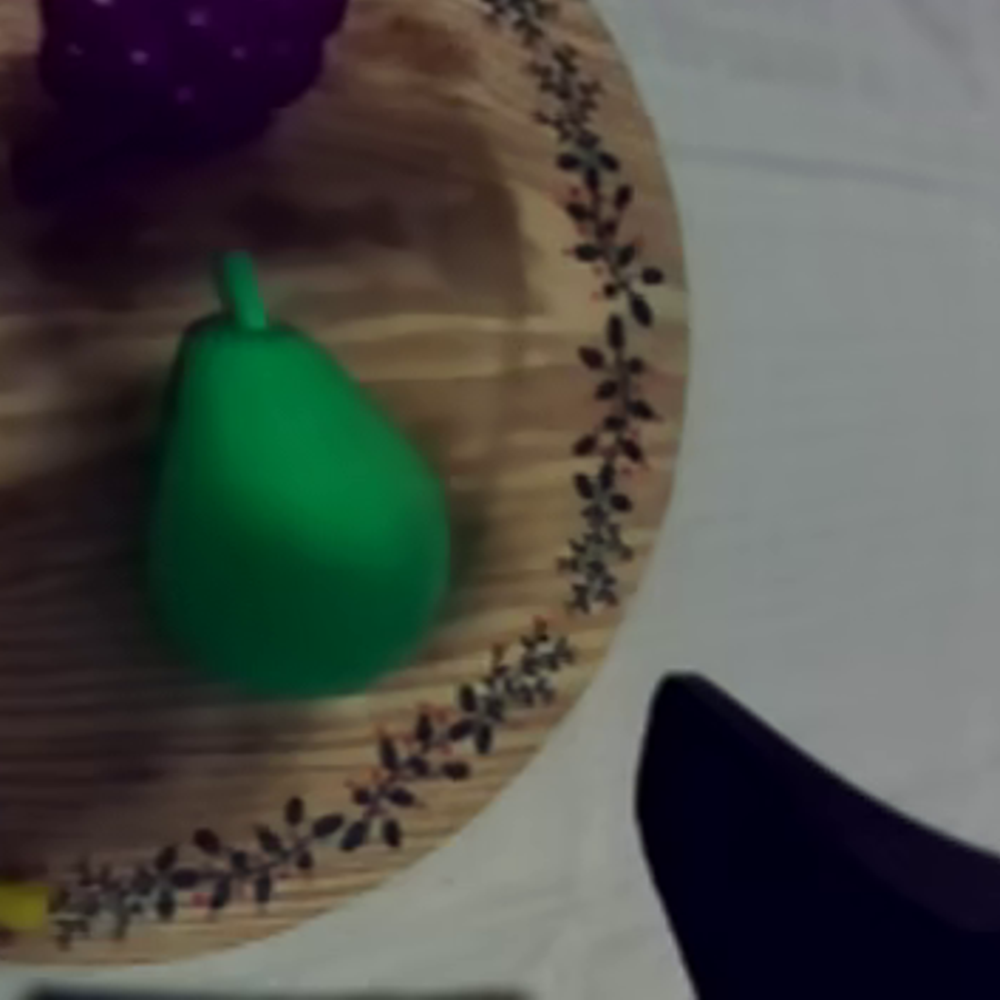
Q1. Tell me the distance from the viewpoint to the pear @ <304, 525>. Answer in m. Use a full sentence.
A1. The pear @ <304, 525> sits 0.20 m from the camera.

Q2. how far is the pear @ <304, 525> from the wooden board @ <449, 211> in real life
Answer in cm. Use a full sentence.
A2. The straight-line distance between the wooden board @ <449, 211> and the pear @ <304, 525> is 10 cm.

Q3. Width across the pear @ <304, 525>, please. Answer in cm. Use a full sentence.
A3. The width across the pear @ <304, 525> works out to 6 cm.

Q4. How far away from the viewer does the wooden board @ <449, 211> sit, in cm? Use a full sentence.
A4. The camera is separated from the wooden board @ <449, 211> by 26 cm.

